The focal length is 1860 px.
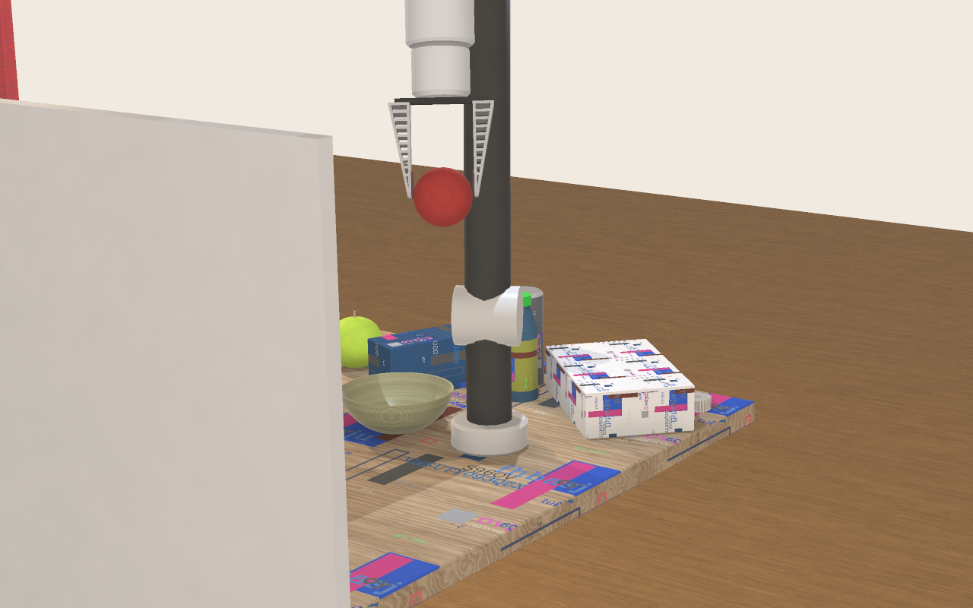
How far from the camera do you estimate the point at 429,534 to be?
2.02 m

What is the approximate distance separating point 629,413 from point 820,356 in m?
3.10

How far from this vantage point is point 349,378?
2.58 meters

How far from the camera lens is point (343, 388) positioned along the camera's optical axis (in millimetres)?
2377

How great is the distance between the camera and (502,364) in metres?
2.25

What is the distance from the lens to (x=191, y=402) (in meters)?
1.85

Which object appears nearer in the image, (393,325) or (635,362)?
(635,362)

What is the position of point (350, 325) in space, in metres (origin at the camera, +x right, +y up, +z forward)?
(-0.190, -0.030, 2.604)

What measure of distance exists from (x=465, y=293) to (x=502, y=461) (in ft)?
0.68

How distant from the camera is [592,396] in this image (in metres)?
2.30

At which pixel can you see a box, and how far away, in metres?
(619, 388), 2.316 metres

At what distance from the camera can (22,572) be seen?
207.8cm

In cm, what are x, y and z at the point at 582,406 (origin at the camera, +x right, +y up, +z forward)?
(12.0, -12.9, 232.1)

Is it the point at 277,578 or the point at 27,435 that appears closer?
the point at 277,578

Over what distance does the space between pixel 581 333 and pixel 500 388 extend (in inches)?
132.05

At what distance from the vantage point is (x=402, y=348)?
8.101 feet

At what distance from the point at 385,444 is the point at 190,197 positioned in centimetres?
61.3

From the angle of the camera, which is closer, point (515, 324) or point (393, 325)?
point (515, 324)
